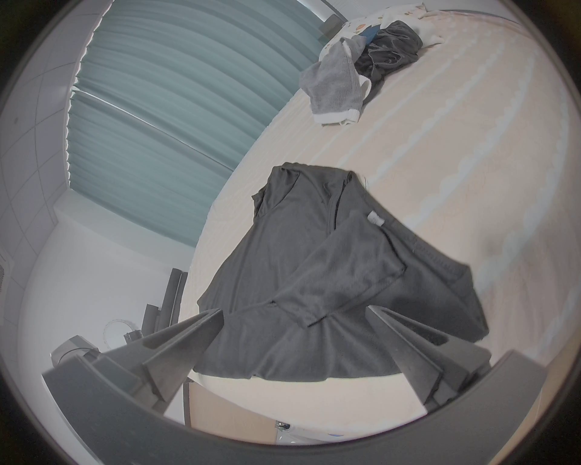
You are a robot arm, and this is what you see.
**Pixel column 398, row 197 is how far from the camera?**
6 in, roughly.

**How far do you reckon pixel column 420, row 181 is from pixel column 220, row 141?**
Around 67 in.

**How far does the camera sit from pixel column 307, row 155?**
It's roughly 13 in from the lens.

**Next, the distance between pixel column 398, row 197 and pixel column 307, row 155.**
I'd say 10 in.

**Can you measure pixel column 341, row 203 to pixel column 251, row 307?**
~9 in

**Estimate depth: pixel column 251, row 307.**
It's about 10 in away.

